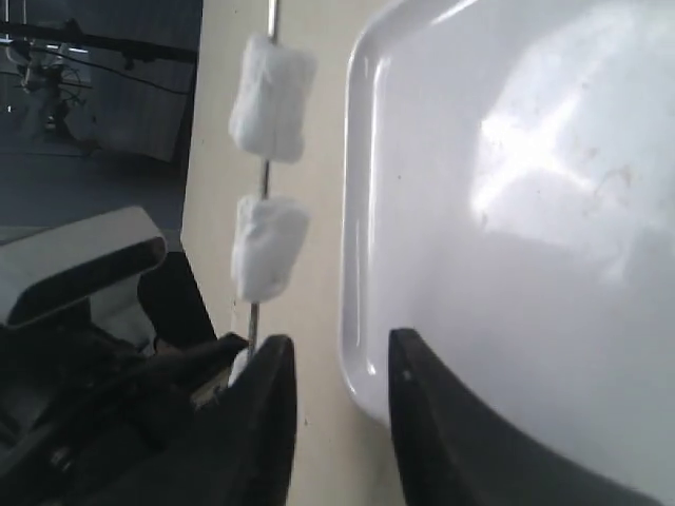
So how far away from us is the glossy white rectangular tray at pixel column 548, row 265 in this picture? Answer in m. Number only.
0.166
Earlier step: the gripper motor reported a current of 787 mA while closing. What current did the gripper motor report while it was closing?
787 mA
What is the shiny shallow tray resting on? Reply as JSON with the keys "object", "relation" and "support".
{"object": "tray", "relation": "on", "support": "beige surface"}
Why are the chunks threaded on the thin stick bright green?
They aren't green; the chunks on the stick are white.
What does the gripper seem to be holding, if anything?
A thin skewer with soft-looking pieces on it
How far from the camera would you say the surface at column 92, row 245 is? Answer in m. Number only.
0.216
